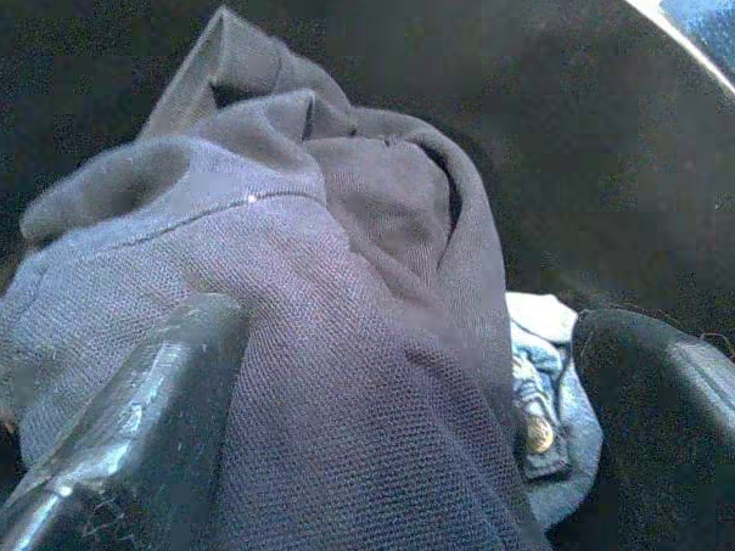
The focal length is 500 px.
So how far away from us is the dark cloth near (341, 294) in this picture?
(1) 67mm (2) 112mm (3) 188mm (4) 315mm

(2)

Tell me the distance from the viewpoint to the spot at (38, 349).
(1) 174mm (2) 289mm (3) 105mm

(3)

Which of the spot at (649, 450) and the spot at (562, 327) is at the greater distance from the camera?
(1) the spot at (649, 450) (2) the spot at (562, 327)

(2)

What's the z-distance of the spot at (646, 382) from the camera?
(1) 78mm (2) 264mm (3) 485mm (4) 144mm

(1)

The spot at (550, 6) nearer to the lens than the spot at (263, 440)?
(1) Yes (2) No

(2)

What depth does the camera see the spot at (611, 358) at?
(1) 158mm (2) 90mm

(2)

Say how far the spot at (550, 6) is from the dark cloth near (341, 294).
(1) 304mm (2) 163mm (3) 567mm

(2)

